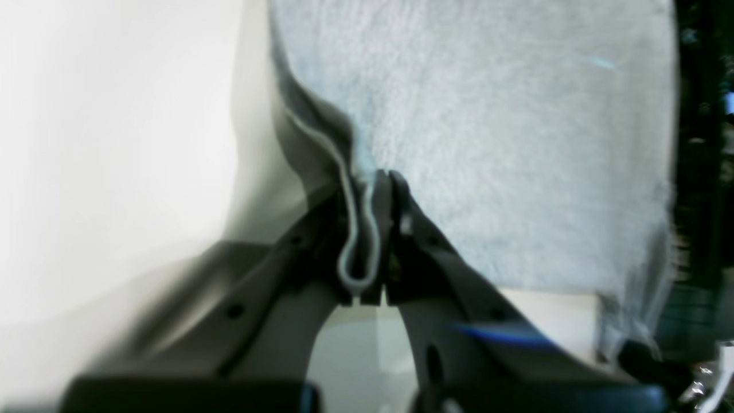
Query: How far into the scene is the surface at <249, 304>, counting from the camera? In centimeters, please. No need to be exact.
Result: The distance from the camera to the surface at <249, 304> is 6cm.
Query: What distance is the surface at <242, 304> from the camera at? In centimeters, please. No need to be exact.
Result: The distance from the camera to the surface at <242, 304> is 6cm.
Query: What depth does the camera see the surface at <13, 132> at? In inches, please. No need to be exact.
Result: The surface at <13, 132> has a depth from the camera of 3in.
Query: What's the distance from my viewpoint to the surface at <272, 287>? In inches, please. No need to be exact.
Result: Measured from the camera, the surface at <272, 287> is 3in away.
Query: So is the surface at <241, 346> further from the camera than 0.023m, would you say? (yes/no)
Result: yes
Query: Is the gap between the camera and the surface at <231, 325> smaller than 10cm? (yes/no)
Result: yes
